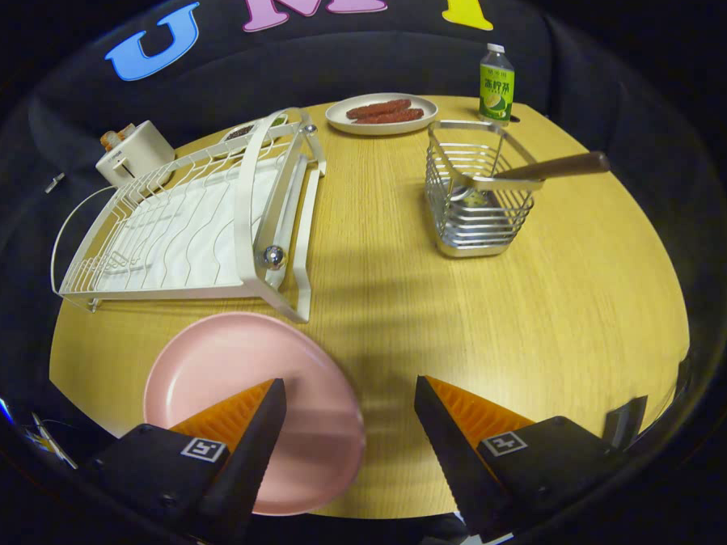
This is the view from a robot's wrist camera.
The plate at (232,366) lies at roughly 20.3 centimeters from the camera.
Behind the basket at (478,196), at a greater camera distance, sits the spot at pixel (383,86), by 26.6 centimeters.
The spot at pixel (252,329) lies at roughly 21.0 centimeters from the camera.
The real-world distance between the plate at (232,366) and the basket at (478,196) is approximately 30.9 centimeters.
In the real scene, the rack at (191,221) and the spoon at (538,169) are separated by 41.4 centimeters, point to point.
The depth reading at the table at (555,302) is 19.3 centimeters.
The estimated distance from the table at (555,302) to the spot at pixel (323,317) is 21.1 centimeters.
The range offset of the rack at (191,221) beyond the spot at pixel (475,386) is 15.5 centimeters.
